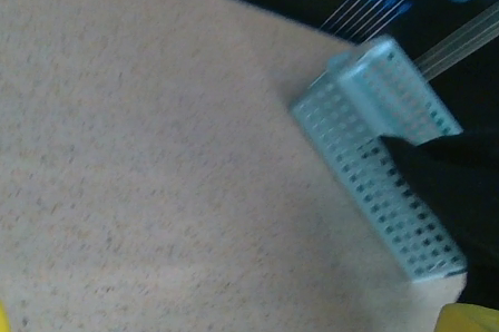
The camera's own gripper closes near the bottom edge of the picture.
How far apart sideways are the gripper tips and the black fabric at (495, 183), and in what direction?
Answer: right 244 millimeters
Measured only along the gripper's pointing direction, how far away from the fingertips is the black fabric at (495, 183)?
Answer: 270 millimeters
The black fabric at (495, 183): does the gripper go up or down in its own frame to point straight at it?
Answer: down
